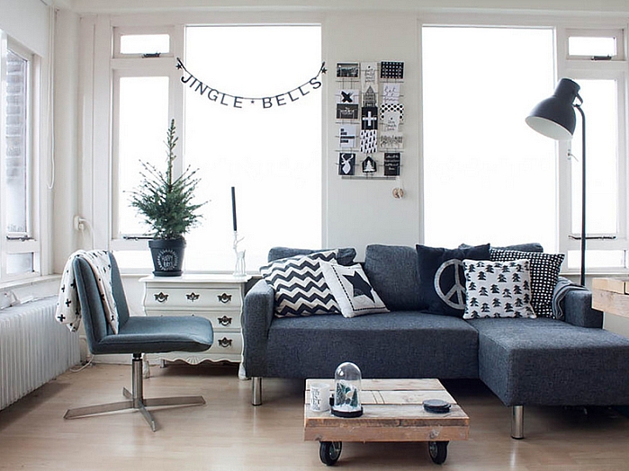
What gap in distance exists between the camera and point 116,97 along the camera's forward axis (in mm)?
4086

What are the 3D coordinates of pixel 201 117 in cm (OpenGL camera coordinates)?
(-83, 86, -408)

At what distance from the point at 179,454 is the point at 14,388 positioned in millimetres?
1041

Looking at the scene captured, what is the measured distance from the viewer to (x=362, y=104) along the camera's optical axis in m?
3.95

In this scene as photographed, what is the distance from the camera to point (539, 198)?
4.07 metres

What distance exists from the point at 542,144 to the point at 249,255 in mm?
2273

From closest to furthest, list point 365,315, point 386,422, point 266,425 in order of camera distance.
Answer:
point 386,422
point 266,425
point 365,315

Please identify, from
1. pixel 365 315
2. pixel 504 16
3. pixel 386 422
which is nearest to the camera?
pixel 386 422

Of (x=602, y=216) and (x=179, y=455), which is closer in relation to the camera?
(x=179, y=455)

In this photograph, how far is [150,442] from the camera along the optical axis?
8.38ft

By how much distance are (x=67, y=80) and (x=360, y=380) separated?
9.88ft

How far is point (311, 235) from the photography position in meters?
4.05

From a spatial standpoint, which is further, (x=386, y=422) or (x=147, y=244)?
(x=147, y=244)

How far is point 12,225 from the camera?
354 cm

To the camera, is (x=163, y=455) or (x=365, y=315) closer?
(x=163, y=455)

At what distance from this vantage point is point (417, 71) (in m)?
3.96

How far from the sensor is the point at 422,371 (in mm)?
3000

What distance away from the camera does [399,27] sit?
3948 millimetres

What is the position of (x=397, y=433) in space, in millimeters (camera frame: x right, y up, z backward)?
(323, -773, -2187)

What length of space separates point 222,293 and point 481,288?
1.59m

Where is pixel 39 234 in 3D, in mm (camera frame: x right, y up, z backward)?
(-1837, 9, -3738)

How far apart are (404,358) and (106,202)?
2.40 metres

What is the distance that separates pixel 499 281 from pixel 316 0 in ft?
7.44
